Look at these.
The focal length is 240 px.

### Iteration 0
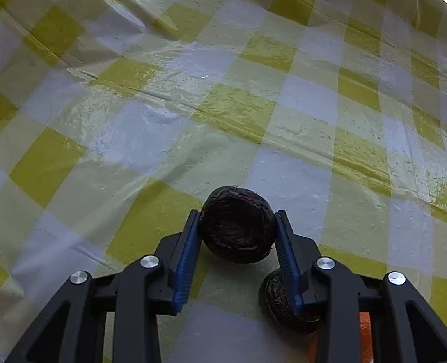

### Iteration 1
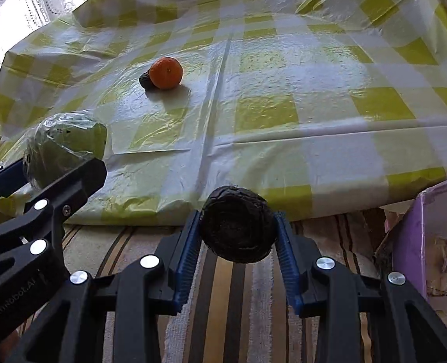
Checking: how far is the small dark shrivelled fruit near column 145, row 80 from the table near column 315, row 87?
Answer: 21.3 centimetres
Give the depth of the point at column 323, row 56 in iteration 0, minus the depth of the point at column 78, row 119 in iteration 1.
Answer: 12.4 centimetres
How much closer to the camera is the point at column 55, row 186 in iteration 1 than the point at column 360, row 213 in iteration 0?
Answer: 5.3 centimetres
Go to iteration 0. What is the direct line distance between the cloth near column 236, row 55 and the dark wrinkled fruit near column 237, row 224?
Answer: 19.7 centimetres
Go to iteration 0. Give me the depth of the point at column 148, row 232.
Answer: 13.3 centimetres
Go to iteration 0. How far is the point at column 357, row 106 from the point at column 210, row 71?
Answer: 15.8 centimetres
